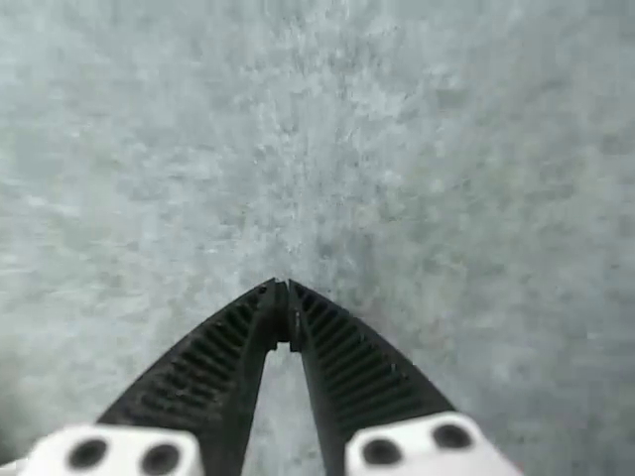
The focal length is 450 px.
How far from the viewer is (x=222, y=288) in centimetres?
14.0

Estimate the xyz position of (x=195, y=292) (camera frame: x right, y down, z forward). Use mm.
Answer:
(-36, 18, 141)

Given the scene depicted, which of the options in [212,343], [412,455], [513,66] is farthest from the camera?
[513,66]

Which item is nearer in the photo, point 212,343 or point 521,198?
point 212,343

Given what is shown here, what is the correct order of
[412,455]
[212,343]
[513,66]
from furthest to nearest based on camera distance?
1. [513,66]
2. [212,343]
3. [412,455]

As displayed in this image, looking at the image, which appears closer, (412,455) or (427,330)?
(412,455)

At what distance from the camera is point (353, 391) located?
92 millimetres

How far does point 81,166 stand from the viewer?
14.3cm

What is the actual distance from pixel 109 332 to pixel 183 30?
9.7 cm

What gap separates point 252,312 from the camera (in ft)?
0.391

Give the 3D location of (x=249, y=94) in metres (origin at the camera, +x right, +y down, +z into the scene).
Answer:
(-0.019, -0.043, 0.139)

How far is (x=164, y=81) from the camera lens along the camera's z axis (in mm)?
140

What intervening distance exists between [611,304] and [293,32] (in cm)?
12.7

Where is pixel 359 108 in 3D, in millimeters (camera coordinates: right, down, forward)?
(15, -38, 138)

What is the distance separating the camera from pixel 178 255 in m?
0.141

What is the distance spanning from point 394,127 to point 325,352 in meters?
0.072

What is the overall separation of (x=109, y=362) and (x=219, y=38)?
0.350 ft

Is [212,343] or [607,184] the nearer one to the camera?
[212,343]

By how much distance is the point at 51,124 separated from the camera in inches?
5.64

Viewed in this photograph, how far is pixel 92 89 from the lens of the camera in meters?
0.142

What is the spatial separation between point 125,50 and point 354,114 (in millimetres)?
74

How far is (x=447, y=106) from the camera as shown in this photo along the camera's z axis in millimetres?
136

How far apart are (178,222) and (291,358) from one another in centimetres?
5.5
